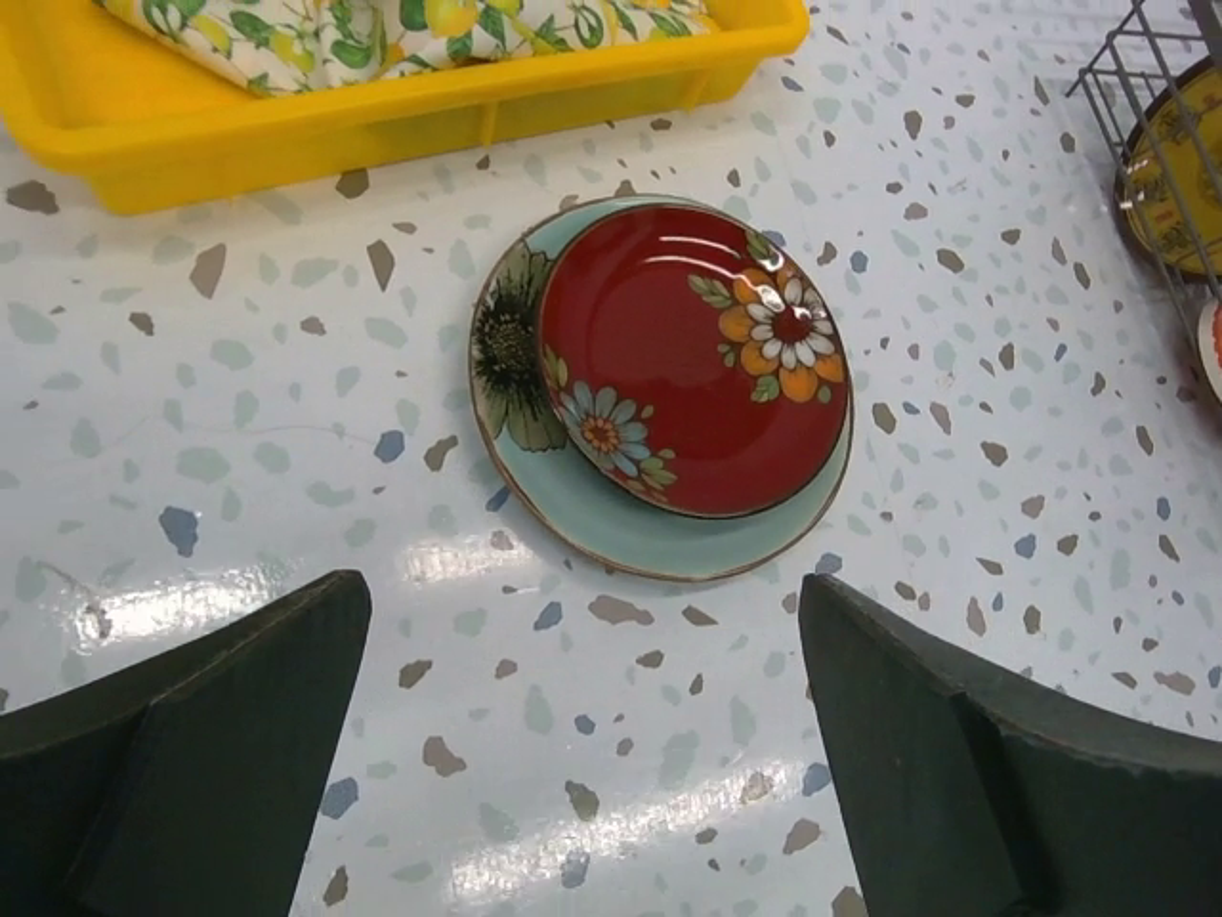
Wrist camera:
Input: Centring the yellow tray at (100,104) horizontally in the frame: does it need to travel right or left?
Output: right
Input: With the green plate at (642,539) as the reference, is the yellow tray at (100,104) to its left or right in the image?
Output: left
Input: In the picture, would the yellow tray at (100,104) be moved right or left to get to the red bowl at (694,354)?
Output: right
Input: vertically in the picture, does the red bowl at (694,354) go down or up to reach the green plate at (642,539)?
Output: down
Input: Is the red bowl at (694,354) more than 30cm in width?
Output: no
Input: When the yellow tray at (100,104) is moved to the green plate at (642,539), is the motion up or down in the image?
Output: down
